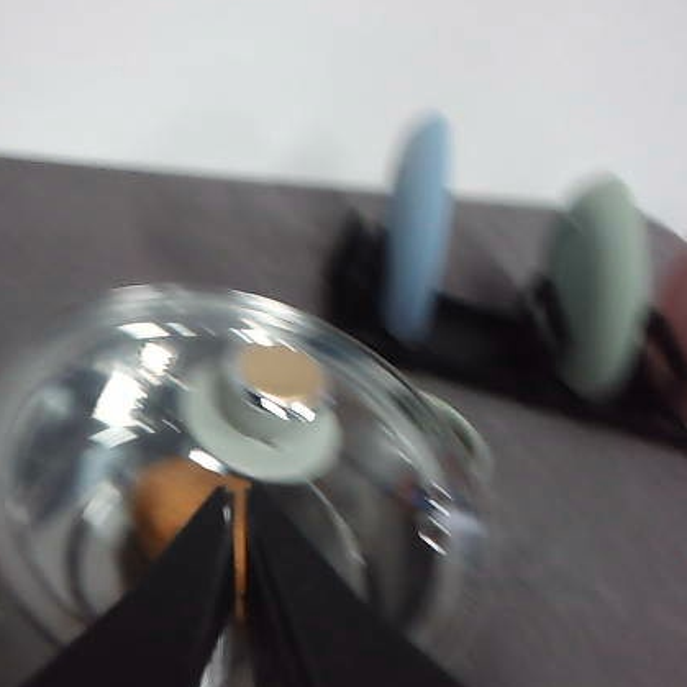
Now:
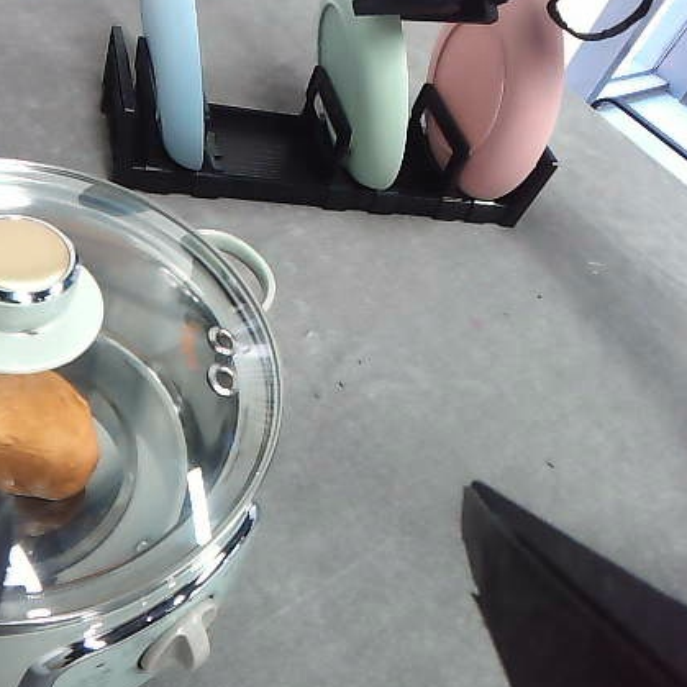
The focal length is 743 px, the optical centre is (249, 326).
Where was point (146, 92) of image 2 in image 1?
[377, 272]
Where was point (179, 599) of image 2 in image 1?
out of view
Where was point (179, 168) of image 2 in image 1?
[391, 340]
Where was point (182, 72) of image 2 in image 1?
[422, 260]
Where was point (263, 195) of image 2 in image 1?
[466, 382]
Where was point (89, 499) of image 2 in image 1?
hidden
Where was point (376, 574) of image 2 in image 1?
out of view
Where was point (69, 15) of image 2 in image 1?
[312, 198]
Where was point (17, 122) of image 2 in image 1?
[253, 277]
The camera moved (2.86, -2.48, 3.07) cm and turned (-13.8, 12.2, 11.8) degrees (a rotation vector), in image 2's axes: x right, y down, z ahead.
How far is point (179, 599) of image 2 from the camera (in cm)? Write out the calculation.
Match in image 1: out of view, so can't triangulate
Depth by eye ≈ 29.0 cm
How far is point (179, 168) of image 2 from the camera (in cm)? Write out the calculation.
Match in image 1: (391, 340)
Lens distortion: small
Without the rotation = (391, 340) rotated by (13.8, -12.2, -11.8) degrees = (214, 147)
Disparity in x = 214 − 179 = 35 px
Pixels from centre = 214 − 249 = -35 px
Depth = (focal length × move right − pixels from centre × move ahead) ÷ disparity = (743 × 2.86 − (-35) × 3.07) ÷ 35 = (2124.98 − (-107.45)) ÷ 35 = 2232.43 ÷ 35 = 63.8 cm
